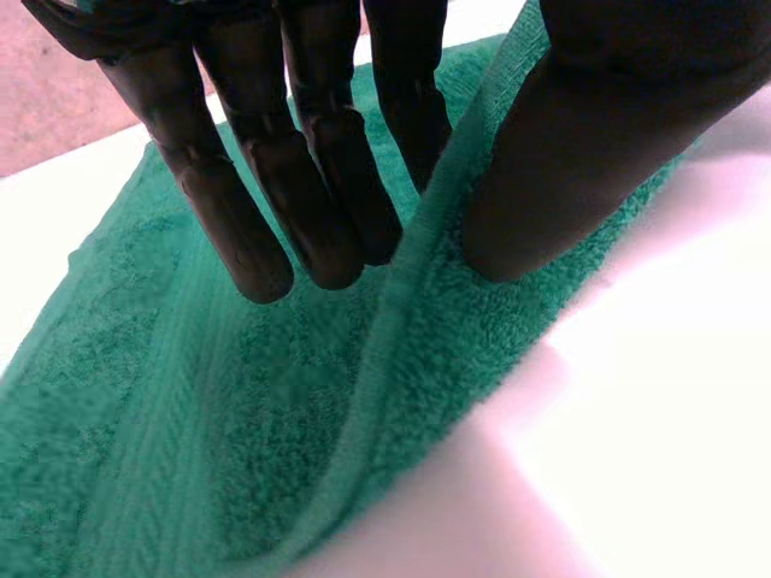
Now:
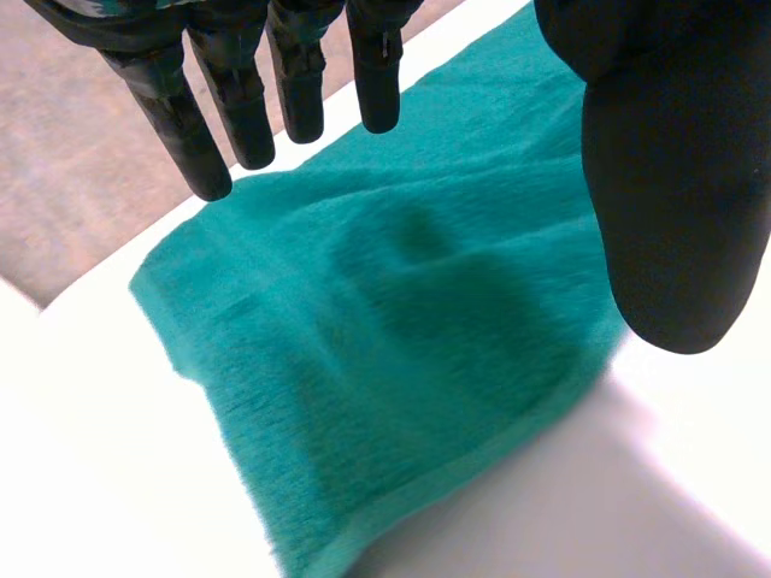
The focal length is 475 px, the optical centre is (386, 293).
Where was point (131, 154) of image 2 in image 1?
out of view
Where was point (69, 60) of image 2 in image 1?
out of view
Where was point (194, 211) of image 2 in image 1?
[3, 195]
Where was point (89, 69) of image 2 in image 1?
out of view
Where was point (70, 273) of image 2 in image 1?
out of view
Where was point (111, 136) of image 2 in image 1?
out of view
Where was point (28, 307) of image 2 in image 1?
out of view
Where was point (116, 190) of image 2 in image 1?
out of view
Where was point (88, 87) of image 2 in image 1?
out of view
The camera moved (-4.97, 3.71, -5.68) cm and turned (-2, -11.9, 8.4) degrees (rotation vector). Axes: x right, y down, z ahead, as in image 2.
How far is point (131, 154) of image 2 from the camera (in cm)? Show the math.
Match in image 1: out of view, so can't triangulate
Estimated depth ≈ 62.6 cm
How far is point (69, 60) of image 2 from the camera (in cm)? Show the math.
Match in image 1: out of view, so can't triangulate
Estimated depth ≈ 56.3 cm
